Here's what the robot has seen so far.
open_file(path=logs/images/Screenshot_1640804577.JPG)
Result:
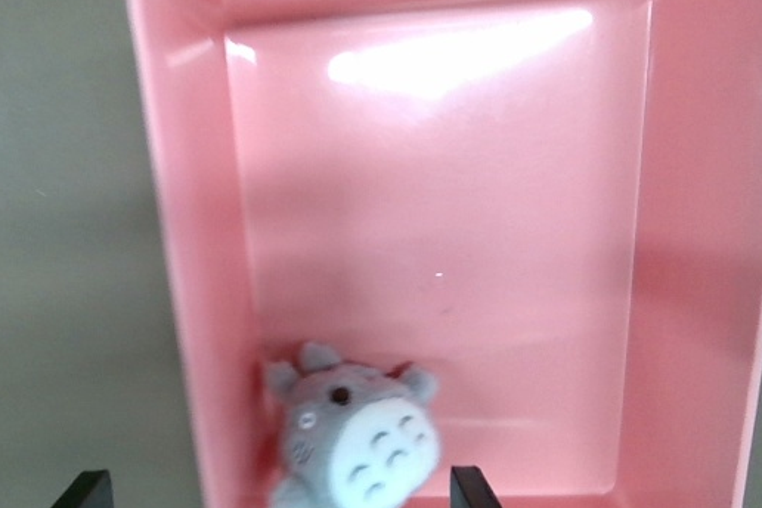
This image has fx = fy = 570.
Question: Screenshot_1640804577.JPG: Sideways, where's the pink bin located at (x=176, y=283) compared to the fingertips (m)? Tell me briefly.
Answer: 0.049 m left, roughly.

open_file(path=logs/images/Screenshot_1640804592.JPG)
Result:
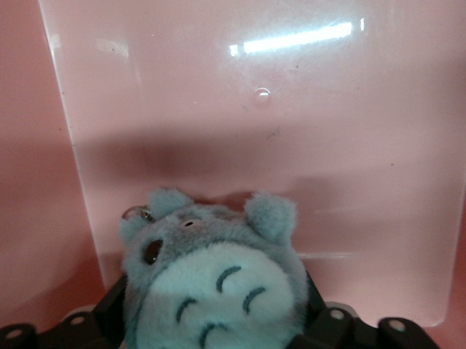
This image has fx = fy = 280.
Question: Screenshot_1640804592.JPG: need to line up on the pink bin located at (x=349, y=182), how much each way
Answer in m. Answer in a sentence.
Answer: That's 0.075 m right and 0.057 m up.

